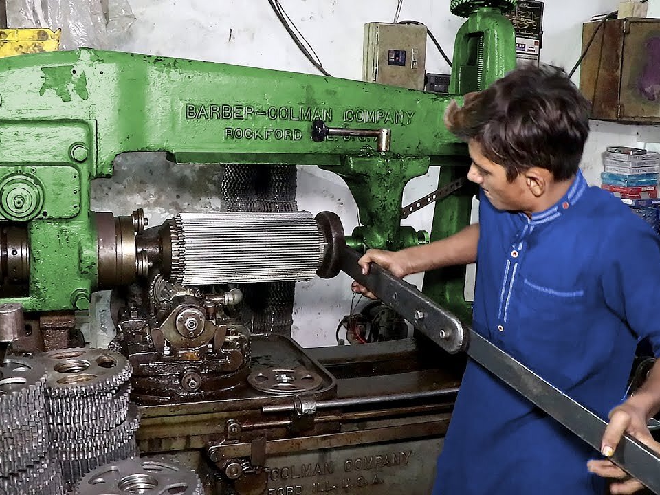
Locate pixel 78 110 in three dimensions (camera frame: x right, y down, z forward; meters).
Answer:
(-0.52, -0.28, 1.51)

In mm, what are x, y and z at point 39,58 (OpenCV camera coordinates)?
(-589, -384, 1476)

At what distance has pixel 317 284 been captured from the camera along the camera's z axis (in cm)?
305

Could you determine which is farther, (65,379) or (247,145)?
(247,145)

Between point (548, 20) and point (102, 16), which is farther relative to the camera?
point (548, 20)

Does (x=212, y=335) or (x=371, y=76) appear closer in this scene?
(x=212, y=335)

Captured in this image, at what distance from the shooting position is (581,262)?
1.29m

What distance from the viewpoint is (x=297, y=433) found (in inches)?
66.3

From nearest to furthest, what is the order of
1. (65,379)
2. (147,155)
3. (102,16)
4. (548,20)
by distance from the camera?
(65,379)
(102,16)
(147,155)
(548,20)

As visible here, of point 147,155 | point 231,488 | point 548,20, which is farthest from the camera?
point 548,20

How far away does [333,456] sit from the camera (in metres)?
1.73

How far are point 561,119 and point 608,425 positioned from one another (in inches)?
19.8

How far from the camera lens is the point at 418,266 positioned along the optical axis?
168cm

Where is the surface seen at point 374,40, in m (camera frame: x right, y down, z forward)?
(0.17, -0.79, 2.86)

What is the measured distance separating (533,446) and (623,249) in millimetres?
418

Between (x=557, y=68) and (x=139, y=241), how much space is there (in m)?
0.96

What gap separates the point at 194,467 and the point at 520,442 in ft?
2.31

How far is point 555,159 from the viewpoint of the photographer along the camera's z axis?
1272 mm

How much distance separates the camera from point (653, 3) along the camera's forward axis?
133 inches

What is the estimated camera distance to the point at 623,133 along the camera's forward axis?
348 cm

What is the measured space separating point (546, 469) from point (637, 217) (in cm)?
49

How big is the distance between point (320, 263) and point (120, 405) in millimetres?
678

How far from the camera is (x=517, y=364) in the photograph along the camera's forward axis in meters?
1.24
